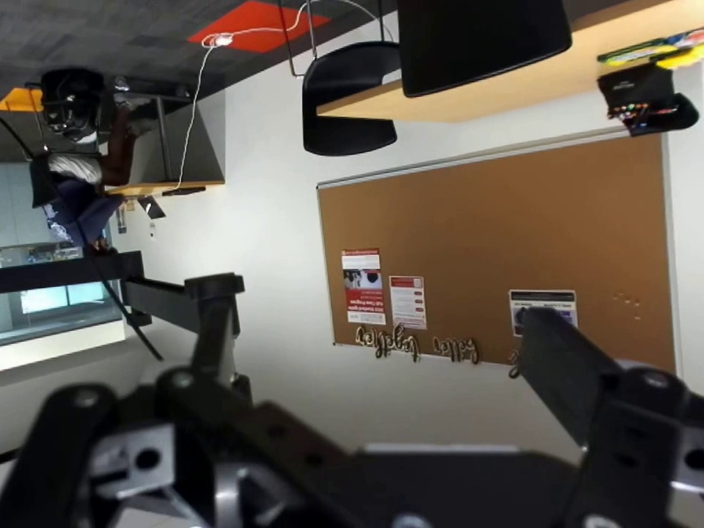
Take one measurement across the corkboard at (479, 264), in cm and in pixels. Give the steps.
Actual size ≈ 173.4 cm
Edge pixels: (328, 274), (666, 253)
Size in the image = √((666 - 328)² + (274 - 253)²) = 339 px
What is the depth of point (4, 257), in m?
5.480
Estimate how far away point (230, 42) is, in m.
3.154
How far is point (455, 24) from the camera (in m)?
1.359
